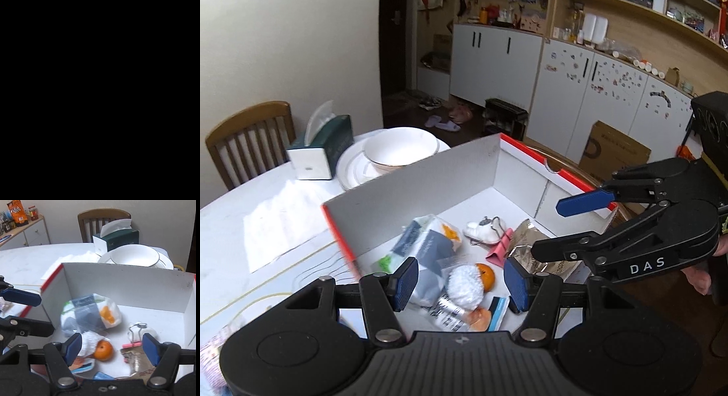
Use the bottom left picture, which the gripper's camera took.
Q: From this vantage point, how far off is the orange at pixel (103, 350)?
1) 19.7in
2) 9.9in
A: 2
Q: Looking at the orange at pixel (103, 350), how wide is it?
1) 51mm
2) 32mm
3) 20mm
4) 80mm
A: 2
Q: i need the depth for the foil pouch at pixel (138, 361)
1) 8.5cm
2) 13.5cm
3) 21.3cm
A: 3
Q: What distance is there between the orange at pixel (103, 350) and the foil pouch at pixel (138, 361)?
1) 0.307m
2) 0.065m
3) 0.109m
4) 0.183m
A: 2
